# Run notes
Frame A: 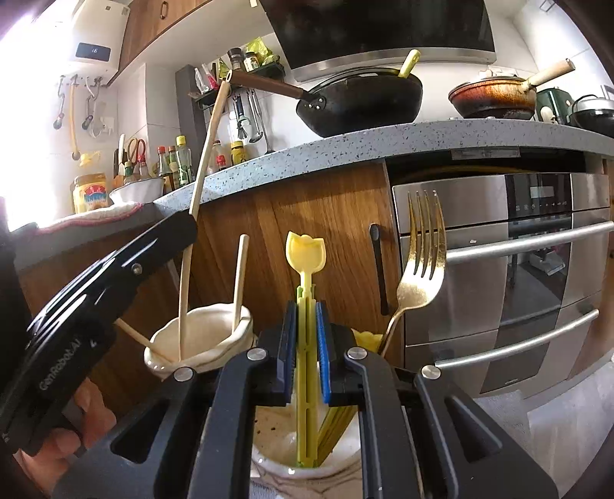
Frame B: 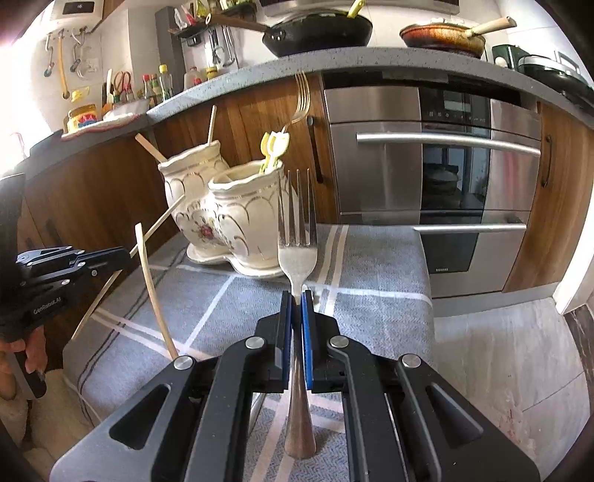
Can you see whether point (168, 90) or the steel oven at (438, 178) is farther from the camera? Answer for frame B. point (168, 90)
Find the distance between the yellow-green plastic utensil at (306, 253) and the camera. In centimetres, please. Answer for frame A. 13.7
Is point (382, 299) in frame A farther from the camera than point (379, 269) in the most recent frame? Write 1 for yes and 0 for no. 1
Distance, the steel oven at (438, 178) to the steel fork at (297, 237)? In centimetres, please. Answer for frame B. 45.8
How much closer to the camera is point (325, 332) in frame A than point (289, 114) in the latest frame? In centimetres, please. 33.5
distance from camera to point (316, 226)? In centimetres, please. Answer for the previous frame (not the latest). 36.8
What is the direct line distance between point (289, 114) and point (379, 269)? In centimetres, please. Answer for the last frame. 37.1
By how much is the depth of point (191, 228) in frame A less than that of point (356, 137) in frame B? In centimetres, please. 31.7
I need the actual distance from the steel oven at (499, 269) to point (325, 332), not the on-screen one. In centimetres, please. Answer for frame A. 37.9
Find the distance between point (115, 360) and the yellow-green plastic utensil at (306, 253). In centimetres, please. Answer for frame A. 43.4
